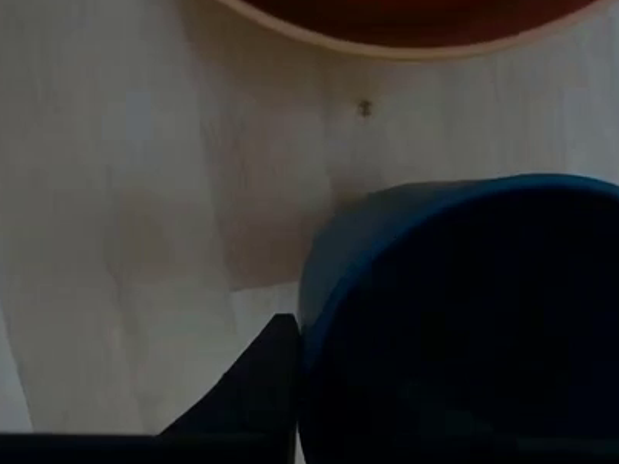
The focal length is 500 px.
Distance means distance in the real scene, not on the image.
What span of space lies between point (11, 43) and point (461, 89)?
15.8cm

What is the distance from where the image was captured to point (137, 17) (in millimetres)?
166

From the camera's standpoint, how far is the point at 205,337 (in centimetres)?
18.5

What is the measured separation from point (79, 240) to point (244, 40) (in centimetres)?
9.3

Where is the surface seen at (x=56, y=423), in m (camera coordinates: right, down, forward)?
(-0.099, 0.075, 0.182)

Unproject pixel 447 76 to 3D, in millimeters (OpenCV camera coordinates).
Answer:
(48, -55, 184)

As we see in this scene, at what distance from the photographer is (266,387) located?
0.069 meters

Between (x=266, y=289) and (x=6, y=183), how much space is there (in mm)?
102

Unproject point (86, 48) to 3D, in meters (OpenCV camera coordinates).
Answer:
(-0.077, -0.063, 0.165)

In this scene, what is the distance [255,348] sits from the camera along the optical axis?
84 mm

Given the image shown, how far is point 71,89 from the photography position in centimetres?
16.6

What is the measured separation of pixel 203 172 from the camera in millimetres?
177

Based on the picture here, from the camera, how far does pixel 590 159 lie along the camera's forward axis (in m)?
0.196

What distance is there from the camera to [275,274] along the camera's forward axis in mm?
186

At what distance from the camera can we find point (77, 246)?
174mm

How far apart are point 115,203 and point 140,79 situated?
0.045 m

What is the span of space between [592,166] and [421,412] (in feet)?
0.546
